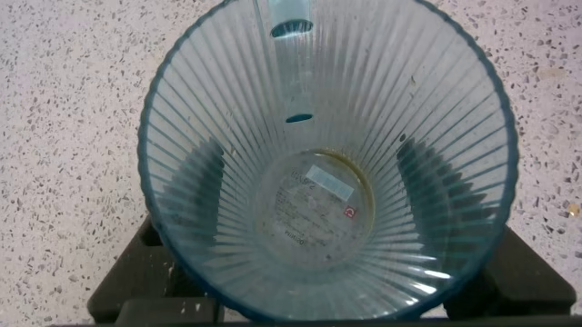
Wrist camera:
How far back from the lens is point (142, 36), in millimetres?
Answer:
approx. 219 millimetres
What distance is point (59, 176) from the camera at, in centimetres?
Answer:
approx. 20.6 centimetres
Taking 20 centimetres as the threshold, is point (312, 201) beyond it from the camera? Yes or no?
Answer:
no
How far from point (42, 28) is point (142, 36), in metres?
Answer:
approx. 0.095 metres
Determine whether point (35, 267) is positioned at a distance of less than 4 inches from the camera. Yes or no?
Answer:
no
